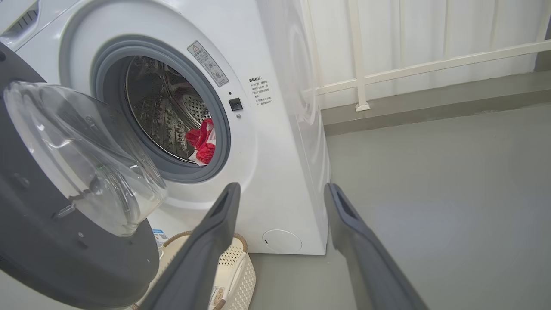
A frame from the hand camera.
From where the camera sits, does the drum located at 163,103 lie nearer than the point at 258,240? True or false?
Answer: false
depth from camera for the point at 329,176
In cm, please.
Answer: 78.2 cm
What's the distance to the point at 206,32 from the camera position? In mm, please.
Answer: 307 mm
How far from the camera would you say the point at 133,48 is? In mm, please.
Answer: 360 mm
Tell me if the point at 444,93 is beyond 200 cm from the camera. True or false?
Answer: false
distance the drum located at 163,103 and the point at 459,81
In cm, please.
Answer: 135.9 cm
